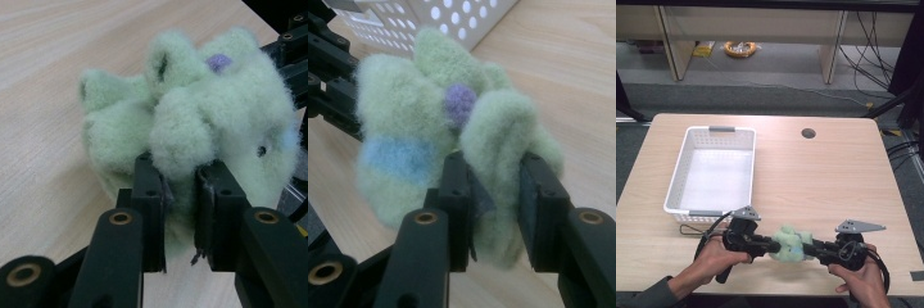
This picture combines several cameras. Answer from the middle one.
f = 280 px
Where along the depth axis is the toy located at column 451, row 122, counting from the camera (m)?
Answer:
0.090 m.
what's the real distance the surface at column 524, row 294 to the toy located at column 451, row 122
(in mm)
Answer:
99 mm.
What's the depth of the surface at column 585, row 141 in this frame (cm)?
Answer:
16.7 cm.
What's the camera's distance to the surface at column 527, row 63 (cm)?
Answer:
22.3 cm.
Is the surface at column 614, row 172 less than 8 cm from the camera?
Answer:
No.
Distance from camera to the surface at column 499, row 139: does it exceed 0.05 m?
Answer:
Yes.
